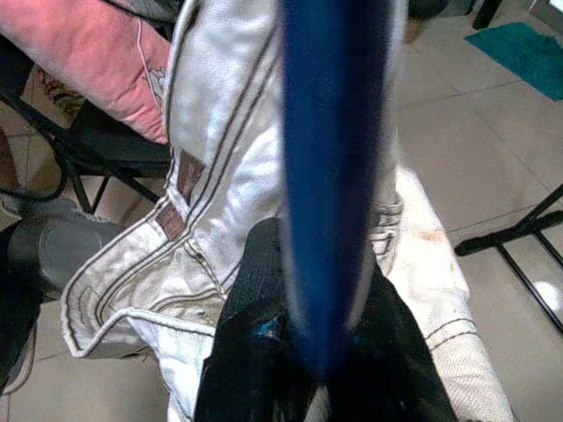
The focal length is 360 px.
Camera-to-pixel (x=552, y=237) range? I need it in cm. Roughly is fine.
101 cm.

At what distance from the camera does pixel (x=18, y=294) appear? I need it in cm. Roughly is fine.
31 cm.

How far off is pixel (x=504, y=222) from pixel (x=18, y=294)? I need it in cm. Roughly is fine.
116 cm.

